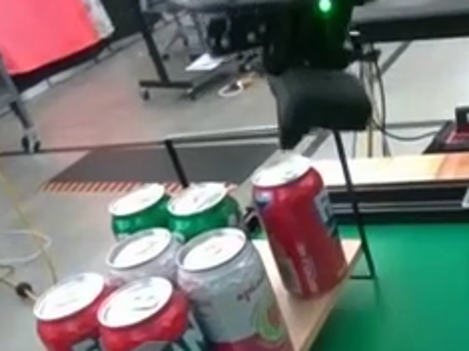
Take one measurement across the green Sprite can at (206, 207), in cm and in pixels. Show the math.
Actual span ≈ 5.7 cm
Opposite edges: (169, 218), (235, 199)
Span in the image = √((235 - 169)² + (218 - 199)²) = 69 px
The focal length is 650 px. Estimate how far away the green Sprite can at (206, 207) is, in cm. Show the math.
Depth = focal length · actual span / span in the image = 650 · 5.7 / 69 = 53.7 cm
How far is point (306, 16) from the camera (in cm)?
44.5
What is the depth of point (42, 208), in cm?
338.2
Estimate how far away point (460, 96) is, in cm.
313.1
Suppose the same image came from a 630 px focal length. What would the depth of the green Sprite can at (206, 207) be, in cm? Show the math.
Depth = focal length · actual span / span in the image = 630 · 5.7 / 69 = 52.0 cm
